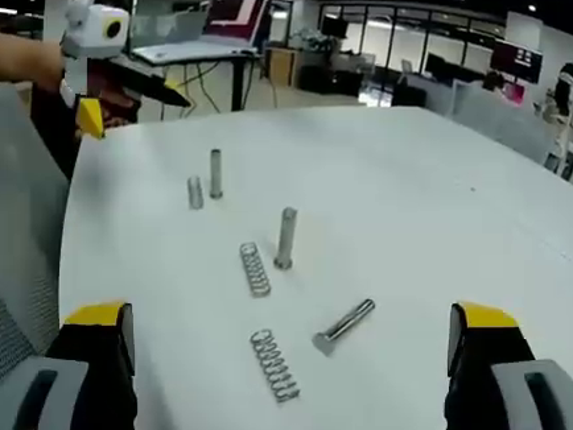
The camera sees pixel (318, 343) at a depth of 18.7 centimeters.
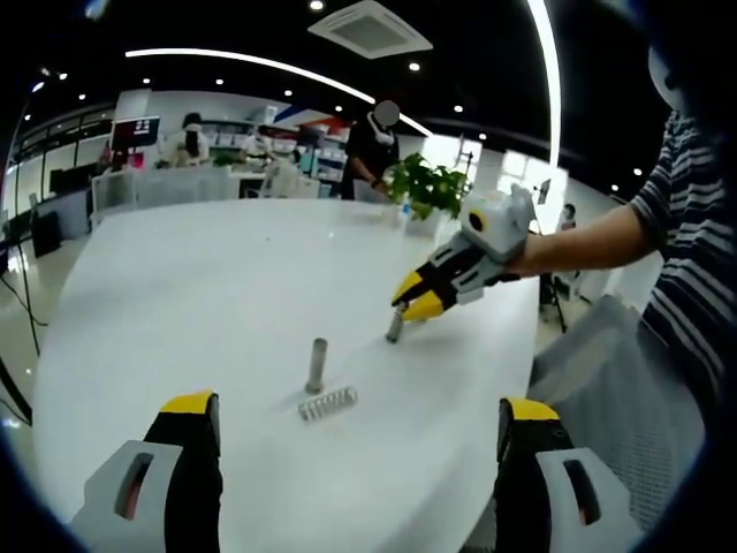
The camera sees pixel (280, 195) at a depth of 267.8 centimeters.
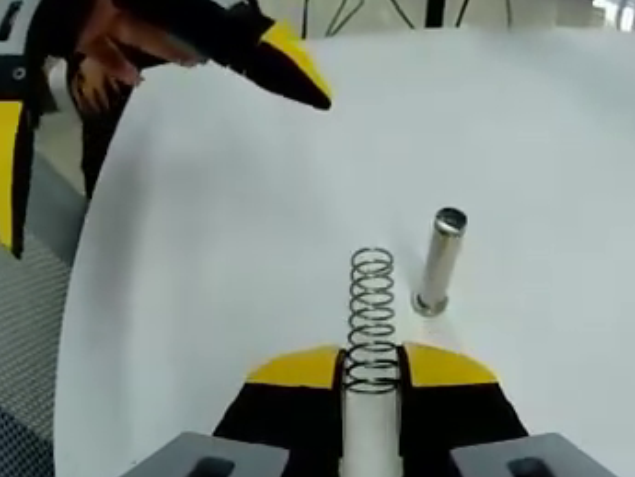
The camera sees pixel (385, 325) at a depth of 17.3 centimeters.
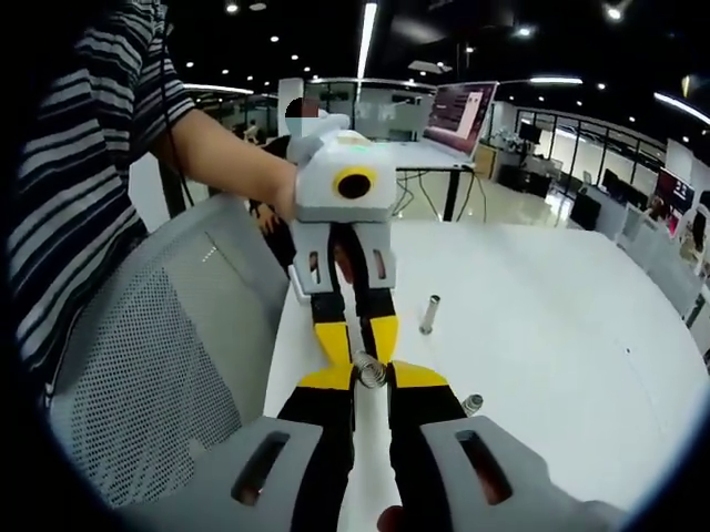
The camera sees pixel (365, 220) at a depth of 18.7 centimeters.
